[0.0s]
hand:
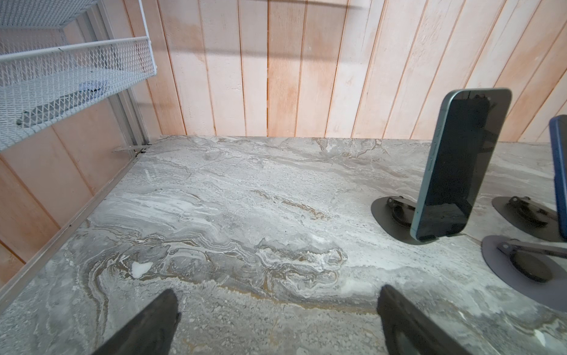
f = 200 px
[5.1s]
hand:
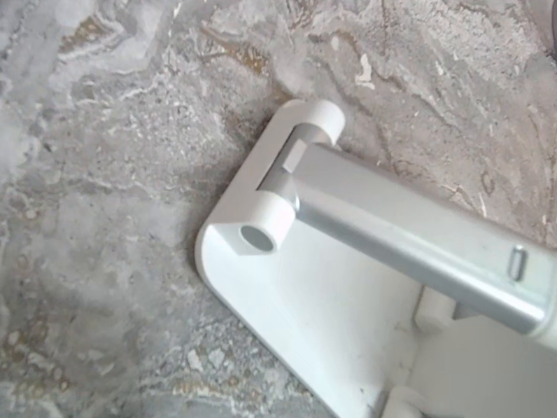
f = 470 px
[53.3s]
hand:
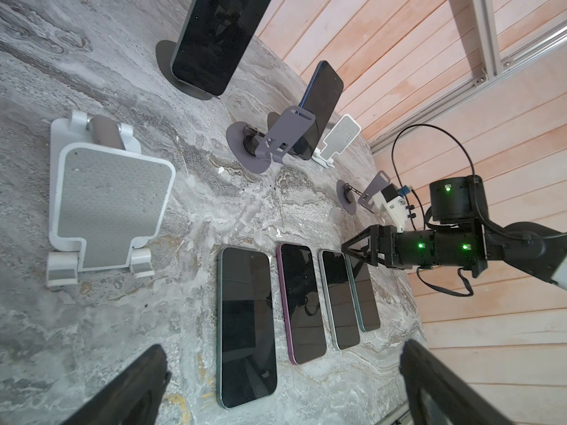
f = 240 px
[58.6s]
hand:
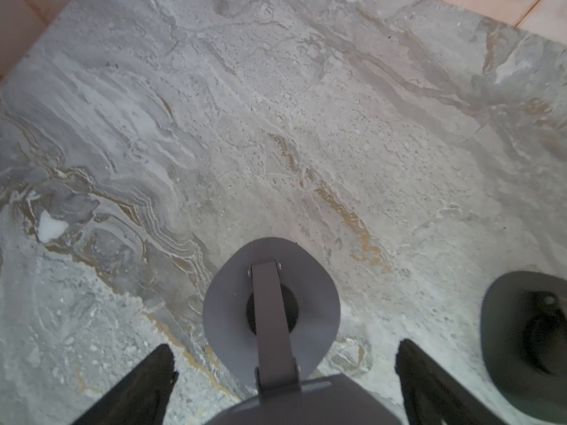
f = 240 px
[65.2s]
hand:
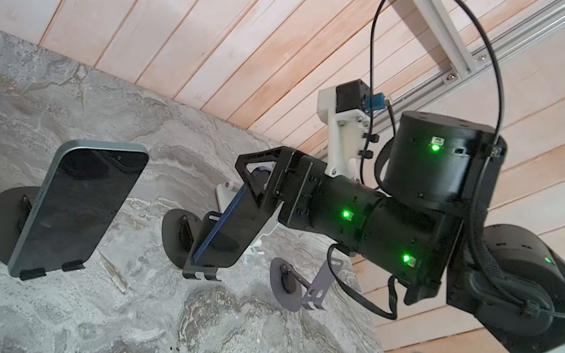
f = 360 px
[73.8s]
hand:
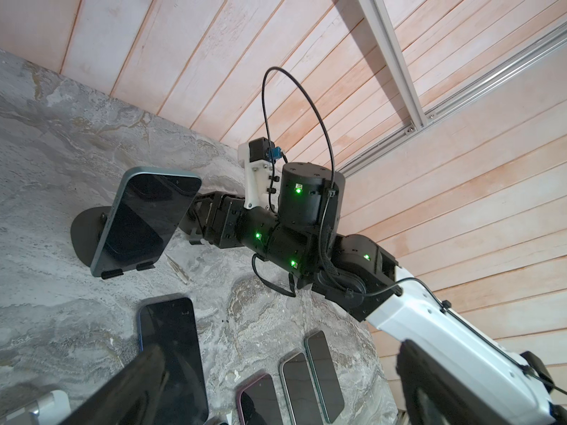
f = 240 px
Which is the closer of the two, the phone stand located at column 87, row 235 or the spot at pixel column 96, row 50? phone stand located at column 87, row 235
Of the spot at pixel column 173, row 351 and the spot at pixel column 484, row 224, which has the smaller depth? spot at pixel column 173, row 351
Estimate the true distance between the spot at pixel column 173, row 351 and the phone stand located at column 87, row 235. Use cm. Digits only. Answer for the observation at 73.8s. 17.0
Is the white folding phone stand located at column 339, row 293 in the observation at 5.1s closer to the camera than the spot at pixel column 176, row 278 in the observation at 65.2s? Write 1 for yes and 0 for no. 1
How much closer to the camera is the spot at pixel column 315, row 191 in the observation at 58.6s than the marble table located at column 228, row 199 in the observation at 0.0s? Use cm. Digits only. 13.0
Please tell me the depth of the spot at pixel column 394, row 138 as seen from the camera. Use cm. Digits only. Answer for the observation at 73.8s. 79.3
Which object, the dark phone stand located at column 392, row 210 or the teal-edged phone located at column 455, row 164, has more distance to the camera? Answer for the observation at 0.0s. dark phone stand
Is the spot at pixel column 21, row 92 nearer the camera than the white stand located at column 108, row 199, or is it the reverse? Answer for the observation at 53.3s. white stand located at column 108, row 199
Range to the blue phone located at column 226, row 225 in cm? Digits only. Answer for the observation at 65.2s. 41.0
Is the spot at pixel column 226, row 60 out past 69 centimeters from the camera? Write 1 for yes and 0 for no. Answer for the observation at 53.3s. 0
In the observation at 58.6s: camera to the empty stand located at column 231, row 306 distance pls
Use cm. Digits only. 15.2
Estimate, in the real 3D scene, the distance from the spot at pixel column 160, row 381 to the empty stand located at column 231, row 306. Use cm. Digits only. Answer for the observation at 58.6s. 7.0
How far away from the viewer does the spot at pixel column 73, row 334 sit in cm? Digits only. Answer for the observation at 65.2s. 31.0
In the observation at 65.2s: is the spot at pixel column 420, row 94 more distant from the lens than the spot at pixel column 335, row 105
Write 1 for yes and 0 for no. 1
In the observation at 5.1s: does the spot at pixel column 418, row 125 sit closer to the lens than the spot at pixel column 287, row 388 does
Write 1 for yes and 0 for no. 0
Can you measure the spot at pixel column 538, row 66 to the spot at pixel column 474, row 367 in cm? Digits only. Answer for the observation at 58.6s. 23.5
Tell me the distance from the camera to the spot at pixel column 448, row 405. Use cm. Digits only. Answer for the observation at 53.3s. 6.5
